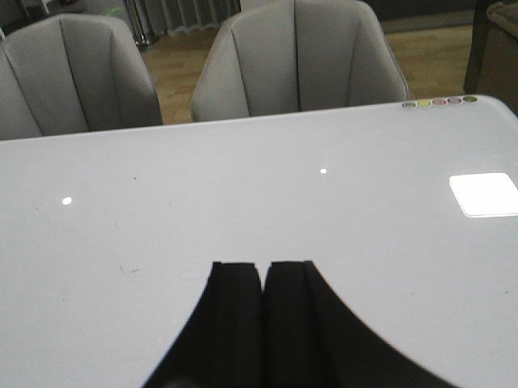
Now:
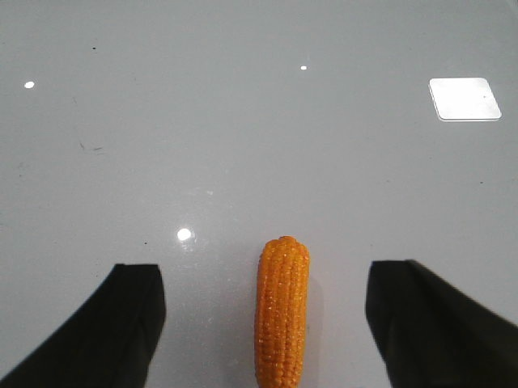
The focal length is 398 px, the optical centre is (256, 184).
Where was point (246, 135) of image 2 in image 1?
[276, 245]
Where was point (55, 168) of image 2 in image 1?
[96, 291]
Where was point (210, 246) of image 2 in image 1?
hidden
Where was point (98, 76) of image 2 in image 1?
[137, 199]
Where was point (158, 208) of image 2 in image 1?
hidden
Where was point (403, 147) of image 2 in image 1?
[433, 247]
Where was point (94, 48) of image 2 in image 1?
[134, 178]
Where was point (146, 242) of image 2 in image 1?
hidden
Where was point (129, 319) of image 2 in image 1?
on the gripper
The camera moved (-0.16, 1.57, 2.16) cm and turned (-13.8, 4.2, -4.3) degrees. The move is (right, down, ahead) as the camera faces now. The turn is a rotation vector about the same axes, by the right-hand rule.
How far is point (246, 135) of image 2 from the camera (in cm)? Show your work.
Match in image 1: (276, 245)
Lens distortion: small
Without the rotation = (276, 245) rotated by (13.8, -4.2, 4.3) degrees = (246, 149)
Parallax in y = 149 - 135 = 14 px
Pixels from centre = 149 - 184 = -35 px
Depth = (focal length × move down - pixels from centre × move ahead) / parallax = (398 × 1.57 - (-35) × 2.16) / 14 = (624.86 - (-75.6)) / 14 = 700.46 / 14 = 50.0 cm
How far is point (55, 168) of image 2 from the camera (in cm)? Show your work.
Match in image 1: (96, 291)
Lens distortion: small
Without the rotation = (96, 291) rotated by (13.8, -4.2, 4.3) degrees = (63, 181)
Parallax in y = 181 - 168 = 13 px
Pixels from centre = 181 - 184 = -3 px
Depth = (focal length × move down - pixels from centre × move ahead) / parallax = (398 × 1.57 - (-3) × 2.16) / 13 = (624.86 - (-6.48)) / 13 = 631.34 / 13 = 48.6 cm
